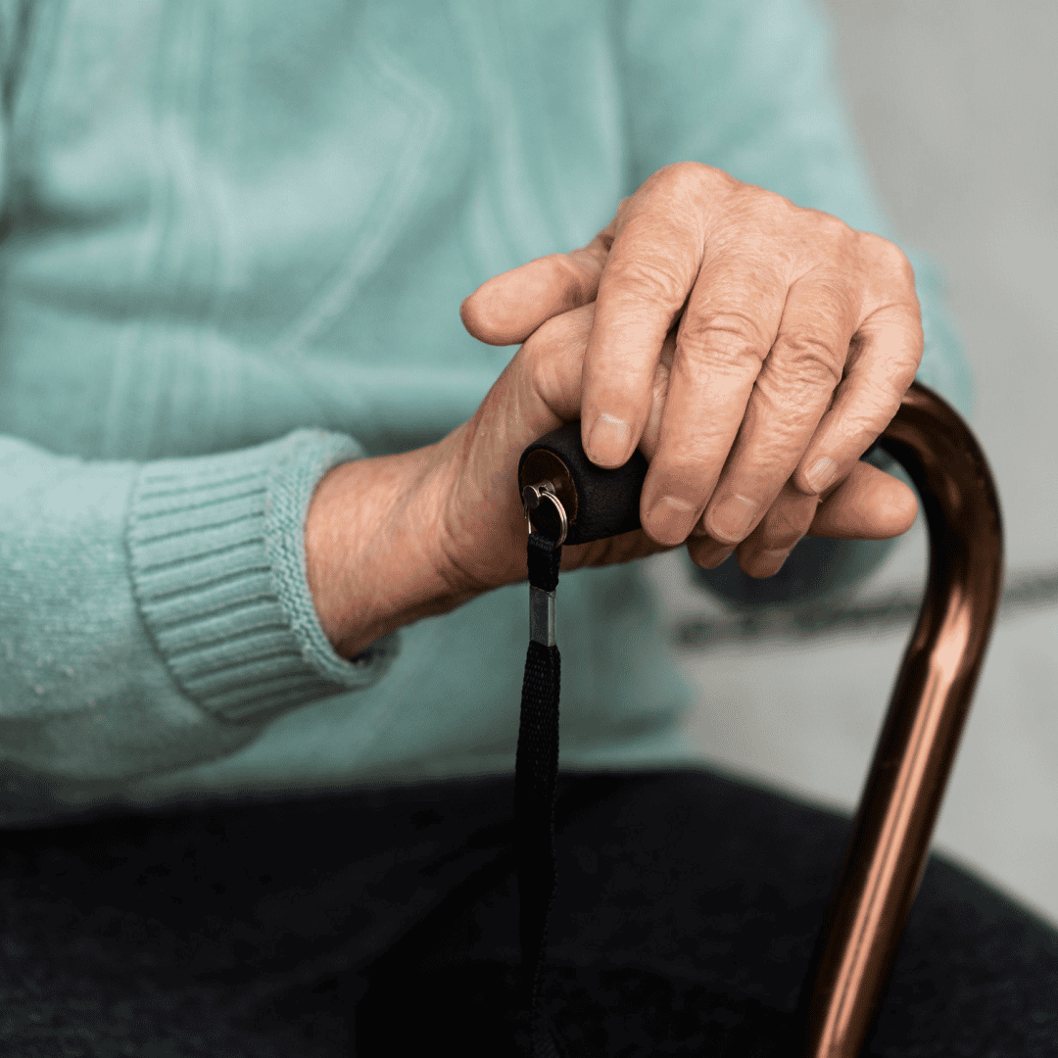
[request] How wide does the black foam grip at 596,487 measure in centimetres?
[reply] 2.9 cm
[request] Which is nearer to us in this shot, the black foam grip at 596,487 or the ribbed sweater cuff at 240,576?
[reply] the black foam grip
